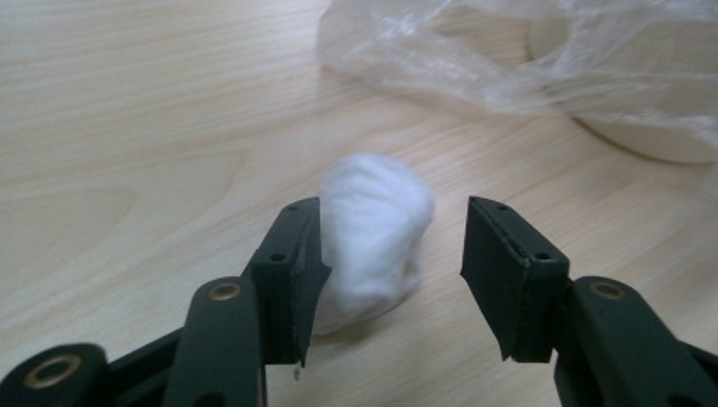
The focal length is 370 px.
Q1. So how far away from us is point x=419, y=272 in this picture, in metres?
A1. 0.138 metres

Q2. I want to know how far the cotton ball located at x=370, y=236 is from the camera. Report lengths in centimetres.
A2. 9.4 centimetres

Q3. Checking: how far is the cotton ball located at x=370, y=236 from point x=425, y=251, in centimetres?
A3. 5.5 centimetres

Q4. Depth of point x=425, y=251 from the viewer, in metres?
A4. 0.143 metres

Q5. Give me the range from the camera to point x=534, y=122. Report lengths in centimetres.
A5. 18.4 centimetres

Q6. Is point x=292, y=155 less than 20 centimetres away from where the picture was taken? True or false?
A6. true

